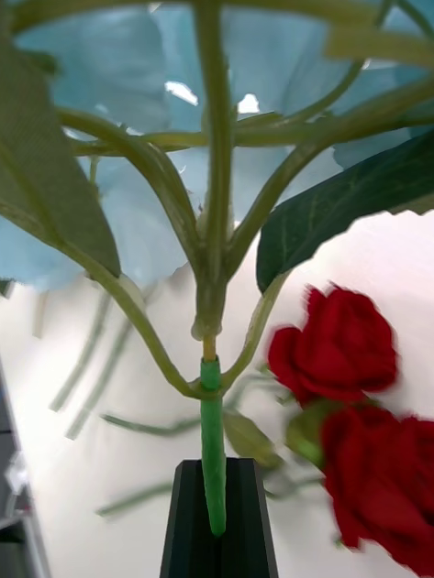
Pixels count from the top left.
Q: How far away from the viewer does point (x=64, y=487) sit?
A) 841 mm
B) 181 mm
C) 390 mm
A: C
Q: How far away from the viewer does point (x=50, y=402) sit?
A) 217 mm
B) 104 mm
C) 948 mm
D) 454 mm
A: D
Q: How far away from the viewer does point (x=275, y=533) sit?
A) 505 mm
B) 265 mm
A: B
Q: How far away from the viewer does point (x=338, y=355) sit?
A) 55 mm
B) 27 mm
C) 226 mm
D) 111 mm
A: C
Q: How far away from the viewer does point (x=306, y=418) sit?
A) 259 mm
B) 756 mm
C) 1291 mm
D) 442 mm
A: A
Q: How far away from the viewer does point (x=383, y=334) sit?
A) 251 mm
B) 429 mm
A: A
